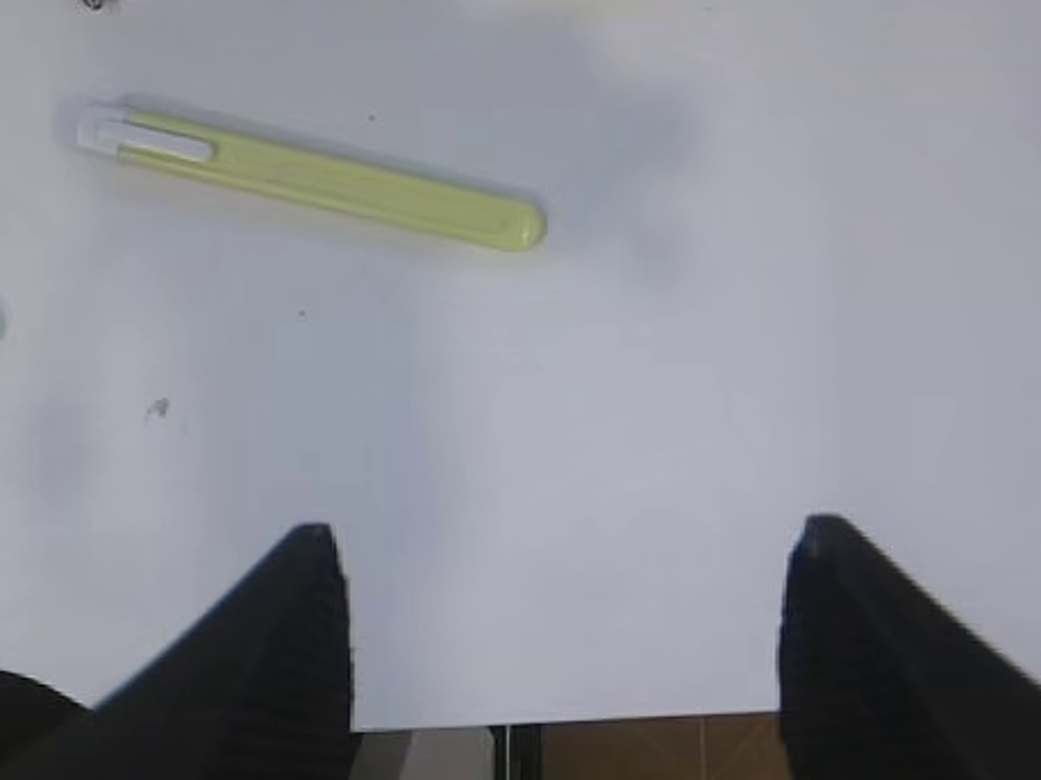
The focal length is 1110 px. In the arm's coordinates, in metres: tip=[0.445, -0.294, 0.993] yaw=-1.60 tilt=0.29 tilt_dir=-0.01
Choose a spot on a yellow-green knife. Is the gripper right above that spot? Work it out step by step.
Yellow-green knife: pixel (148, 139)
Where the gripper would land: (550, 307)
Offset right in the picture ≈ -0.109 m
Offset up in the picture ≈ 0.048 m
Picture right, in the arm's axes = (cos(yaw), sin(yaw)) = (cos(-1.60), sin(-1.60)) = (-0.029, -1.000)
Picture up, in the arm's axes = (-sin(yaw), cos(yaw)) = (1.000, -0.029)
Move = offset right · picture right + offset up · picture up = -0.109 · (-0.029, -1.000) + 0.048 · (1.000, -0.029) = (0.051, 0.108) m
Goal = tip + move = (0.445, -0.294) + (0.051, 0.108) = (0.496, -0.186) m
Distance to move = √(0.051² + 0.108²) = 0.119 m
Lined up (within 0.02 m)? 0.119 ≥ 0.02, so no
